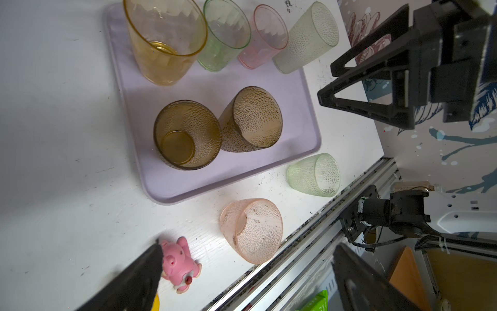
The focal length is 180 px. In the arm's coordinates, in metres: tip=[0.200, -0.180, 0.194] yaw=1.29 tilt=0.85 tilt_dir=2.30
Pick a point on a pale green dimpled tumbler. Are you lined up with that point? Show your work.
Pale green dimpled tumbler: at (313, 176)
Going straight down, the gripper lands at: (178, 217)
Offset right in the picture ≈ 0.194 m
Offset up in the picture ≈ 0.055 m
Picture right, in the arm's axes = (cos(yaw), sin(yaw)) = (cos(1.29), sin(1.29)) = (0.277, 0.961)
Picture up, in the arm's axes = (-sin(yaw), cos(yaw)) = (-0.961, 0.277)
Move = offset right × picture right + offset up × picture up = 0.194 × (0.277, 0.961) + 0.055 × (-0.961, 0.277) = (0.001, 0.202) m
Target = tip + move = (0.200, -0.180) + (0.001, 0.202) = (0.201, 0.022) m
Length of the move = √(0.001² + 0.202²) = 0.202 m
Lined up (within 0.02 m)? 0.202 ≥ 0.02, so no
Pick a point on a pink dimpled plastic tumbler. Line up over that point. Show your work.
Pink dimpled plastic tumbler: at (263, 40)
Going straight down, the gripper lands at: (178, 217)
Offset right in the picture ≈ 0.091 m
Offset up in the picture ≈ 0.250 m
Picture right, in the arm's axes = (cos(yaw), sin(yaw)) = (cos(1.29), sin(1.29)) = (0.277, 0.961)
Picture up, in the arm's axes = (-sin(yaw), cos(yaw)) = (-0.961, 0.277)
Move = offset right × picture right + offset up × picture up = 0.091 × (0.277, 0.961) + 0.250 × (-0.961, 0.277) = (-0.215, 0.157) m
Target = tip + move = (0.200, -0.180) + (-0.215, 0.157) = (-0.015, -0.023) m
Length of the move = √((-0.215)² + 0.157²) = 0.266 m
Lined up before moving (within 0.02 m)? 0.266 ≥ 0.02, so no
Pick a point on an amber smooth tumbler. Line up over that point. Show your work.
Amber smooth tumbler: at (161, 61)
Going straight down, the gripper lands at: (178, 217)
Offset right in the picture ≈ -0.047 m
Offset up in the picture ≈ 0.161 m
Picture right, in the arm's axes = (cos(yaw), sin(yaw)) = (cos(1.29), sin(1.29)) = (0.277, 0.961)
Picture up, in the arm's axes = (-sin(yaw), cos(yaw)) = (-0.961, 0.277)
Move = offset right × picture right + offset up × picture up = -0.047 × (0.277, 0.961) + 0.161 × (-0.961, 0.277) = (-0.168, -0.001) m
Target = tip + move = (0.200, -0.180) + (-0.168, -0.001) = (0.032, -0.181) m
Length of the move = √((-0.168)² + (-0.001)²) = 0.168 m
Lined up before moving (within 0.02 m)? 0.168 ≥ 0.02, so no
